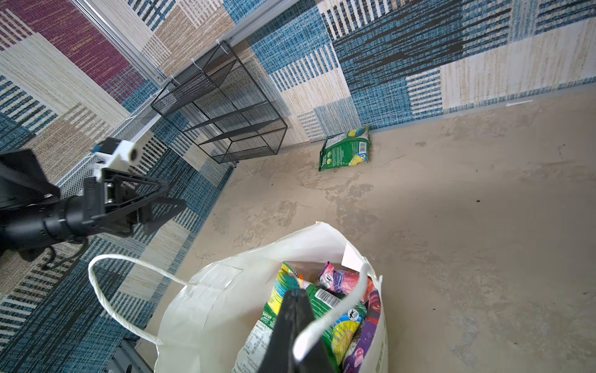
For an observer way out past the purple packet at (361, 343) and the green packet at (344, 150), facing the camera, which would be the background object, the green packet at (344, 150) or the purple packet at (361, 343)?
The purple packet
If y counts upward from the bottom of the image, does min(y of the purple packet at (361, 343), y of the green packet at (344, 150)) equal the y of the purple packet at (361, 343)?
Yes
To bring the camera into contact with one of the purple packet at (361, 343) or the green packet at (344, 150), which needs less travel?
The purple packet
